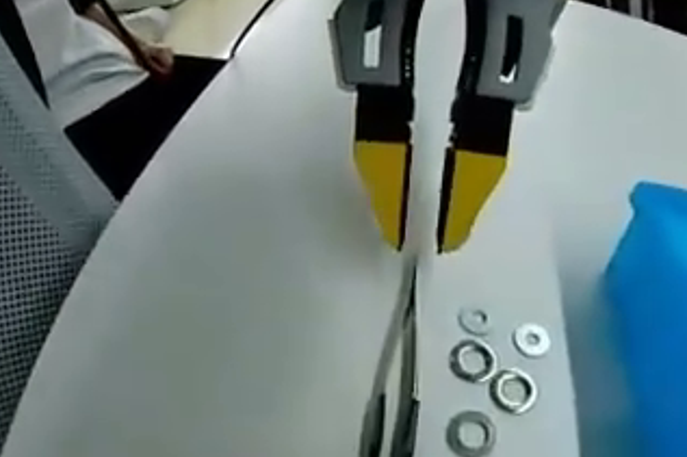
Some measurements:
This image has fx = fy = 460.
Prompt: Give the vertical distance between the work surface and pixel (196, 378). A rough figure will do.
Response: ~0 millimetres

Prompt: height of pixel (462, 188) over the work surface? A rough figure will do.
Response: ~47 millimetres

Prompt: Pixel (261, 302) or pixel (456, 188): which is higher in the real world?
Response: pixel (456, 188)

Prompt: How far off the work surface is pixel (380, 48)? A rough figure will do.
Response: ~93 millimetres

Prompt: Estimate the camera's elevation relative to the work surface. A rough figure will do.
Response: ~160 millimetres

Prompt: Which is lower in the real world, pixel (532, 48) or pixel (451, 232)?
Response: pixel (451, 232)

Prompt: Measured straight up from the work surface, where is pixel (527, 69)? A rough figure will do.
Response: ~93 millimetres

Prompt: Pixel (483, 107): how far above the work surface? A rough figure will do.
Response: ~77 millimetres

